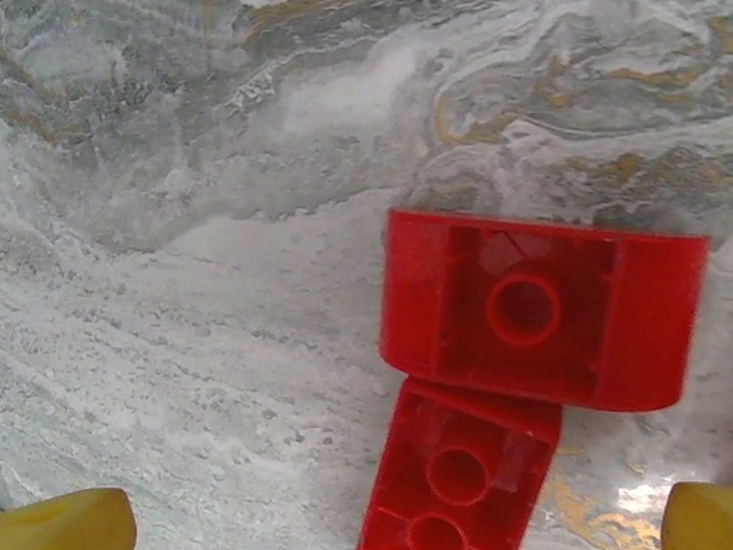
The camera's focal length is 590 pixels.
1. Find the distance between point column 400, row 360 and point column 482, row 446.
1: 4.8 cm
2: 0.6 cm
3: 2.3 cm
4: 1.1 cm
3
2. Find the distance between point column 589, row 509 and point column 293, row 18.
1: 7.4 cm
2: 23.0 cm
3: 13.0 cm
3
3. Find the distance between point column 262, row 130 and point column 412, row 199.
1: 2.5 cm
2: 1.6 cm
3: 4.1 cm
4: 1.0 cm
3
4. What depth would a depth sensor at the camera report for point column 651, row 298?
1: 9.8 cm
2: 17.6 cm
3: 31.5 cm
4: 5.5 cm
1
5. Hey, which is nearer the camera, point column 400, row 360 or point column 262, row 130?
1: point column 400, row 360
2: point column 262, row 130
1
